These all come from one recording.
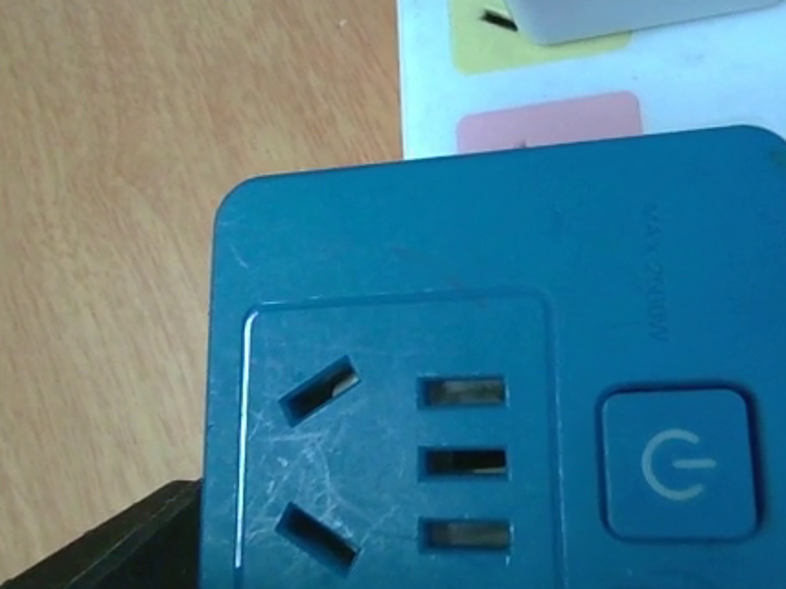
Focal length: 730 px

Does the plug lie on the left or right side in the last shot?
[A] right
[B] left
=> A
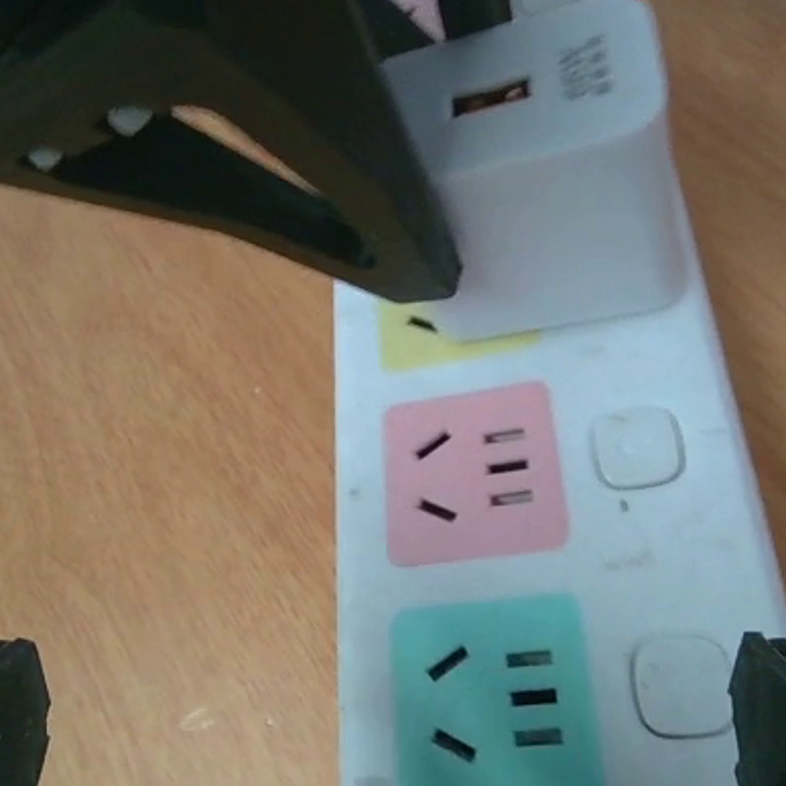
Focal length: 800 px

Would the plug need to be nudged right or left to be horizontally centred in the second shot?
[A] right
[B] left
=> B
